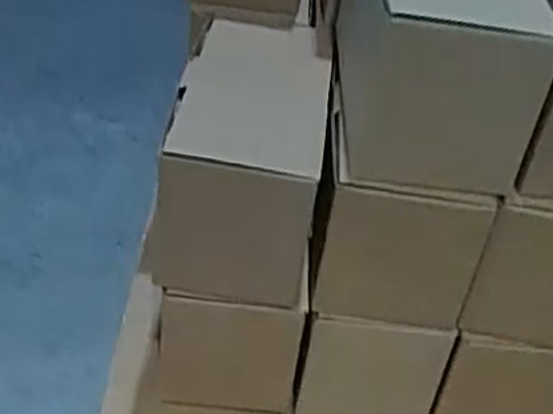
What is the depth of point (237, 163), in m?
0.53
